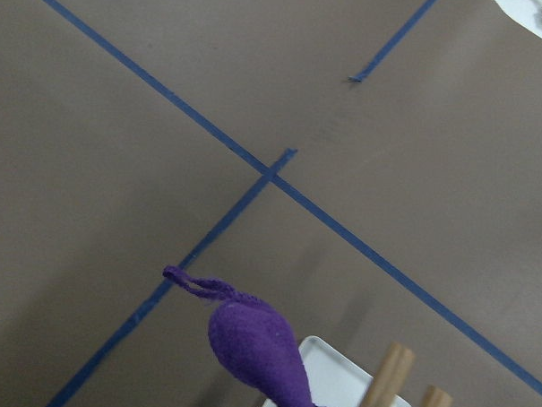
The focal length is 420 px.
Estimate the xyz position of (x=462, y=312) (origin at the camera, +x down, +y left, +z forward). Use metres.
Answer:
(0.103, -0.182, 0.391)

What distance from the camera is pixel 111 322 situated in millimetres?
353

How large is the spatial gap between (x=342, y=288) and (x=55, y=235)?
0.265 metres

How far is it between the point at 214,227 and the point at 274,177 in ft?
0.262

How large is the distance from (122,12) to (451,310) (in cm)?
47.4

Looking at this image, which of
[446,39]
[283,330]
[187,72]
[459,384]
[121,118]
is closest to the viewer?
[283,330]

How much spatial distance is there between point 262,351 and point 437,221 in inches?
11.11

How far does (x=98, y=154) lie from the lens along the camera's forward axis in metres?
0.410

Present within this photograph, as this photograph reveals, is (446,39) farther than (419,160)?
Yes

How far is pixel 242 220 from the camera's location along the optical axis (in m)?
0.401

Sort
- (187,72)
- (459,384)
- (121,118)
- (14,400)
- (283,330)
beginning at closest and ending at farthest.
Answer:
(283,330), (14,400), (459,384), (121,118), (187,72)

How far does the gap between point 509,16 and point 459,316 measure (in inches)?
16.53

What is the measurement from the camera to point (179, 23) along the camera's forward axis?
483mm

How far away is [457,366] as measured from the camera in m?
0.370

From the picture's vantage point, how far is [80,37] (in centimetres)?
46.0

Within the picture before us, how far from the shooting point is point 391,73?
19.43 inches

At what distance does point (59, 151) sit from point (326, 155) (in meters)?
0.265

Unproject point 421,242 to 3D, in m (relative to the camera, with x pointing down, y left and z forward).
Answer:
(0.039, -0.150, 0.414)

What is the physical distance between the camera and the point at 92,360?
0.339 m

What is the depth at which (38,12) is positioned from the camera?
467mm

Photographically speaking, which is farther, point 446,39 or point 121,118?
point 446,39

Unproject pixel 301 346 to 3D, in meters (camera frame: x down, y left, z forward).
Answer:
(0.124, -0.026, 0.361)

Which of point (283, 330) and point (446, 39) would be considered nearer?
point (283, 330)
